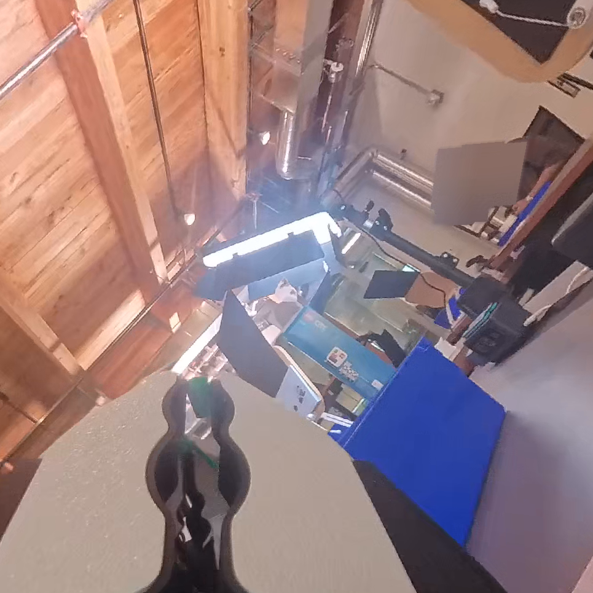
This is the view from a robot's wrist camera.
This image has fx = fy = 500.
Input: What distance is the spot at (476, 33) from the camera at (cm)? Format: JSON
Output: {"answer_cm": 55.4}
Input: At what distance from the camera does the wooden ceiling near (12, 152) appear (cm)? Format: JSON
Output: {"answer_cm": 312.6}
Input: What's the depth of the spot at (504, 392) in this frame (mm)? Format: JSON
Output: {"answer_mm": 566}
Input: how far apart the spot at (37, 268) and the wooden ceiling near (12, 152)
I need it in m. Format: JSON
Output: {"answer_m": 0.983}
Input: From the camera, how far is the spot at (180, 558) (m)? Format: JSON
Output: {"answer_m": 0.108}
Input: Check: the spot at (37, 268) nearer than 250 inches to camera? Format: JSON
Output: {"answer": true}
